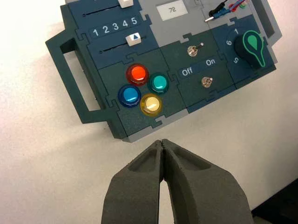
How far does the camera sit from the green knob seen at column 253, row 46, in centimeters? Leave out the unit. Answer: 32.9
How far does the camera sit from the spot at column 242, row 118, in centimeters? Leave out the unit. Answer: 43.9
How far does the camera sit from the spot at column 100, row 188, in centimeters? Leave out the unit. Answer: 34.3
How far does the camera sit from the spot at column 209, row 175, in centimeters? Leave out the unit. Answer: 8.3
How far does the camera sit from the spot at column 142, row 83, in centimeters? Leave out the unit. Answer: 28.8
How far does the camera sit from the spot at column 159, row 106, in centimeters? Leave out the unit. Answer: 28.9
